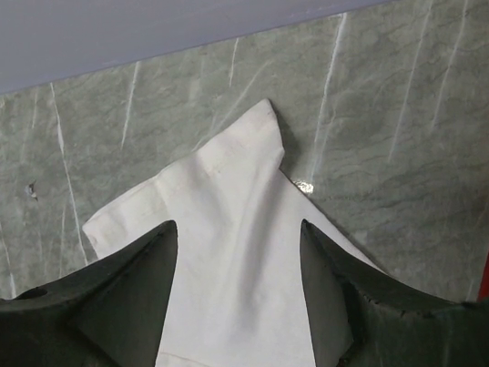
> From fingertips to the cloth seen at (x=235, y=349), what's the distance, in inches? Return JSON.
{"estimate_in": 5.2}
